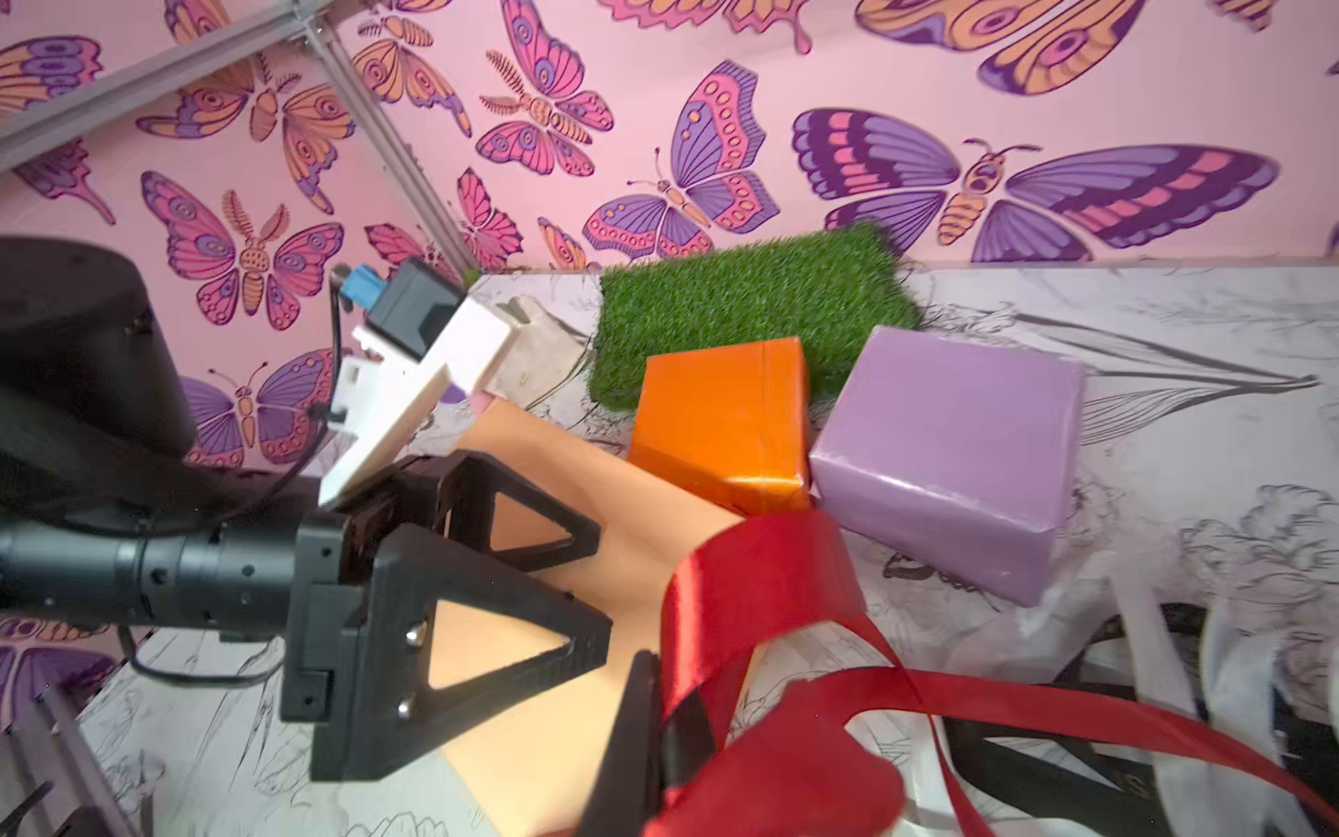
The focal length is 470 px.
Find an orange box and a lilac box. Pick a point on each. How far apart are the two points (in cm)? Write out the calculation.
Orange box: pixel (722, 420), depth ≈ 35.9 cm
Lilac box: pixel (941, 457), depth ≈ 28.6 cm
Offset in the image plane ≈ 12.5 cm
Depth offset = 35.9 − 28.6 = 7.3 cm
Straight-line distance = √(offset in the image plane² + depth offset²) = √(12.5² + 7.3²) = 14.5 cm
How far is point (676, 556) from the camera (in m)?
0.242
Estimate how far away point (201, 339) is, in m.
0.602
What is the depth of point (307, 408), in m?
0.714
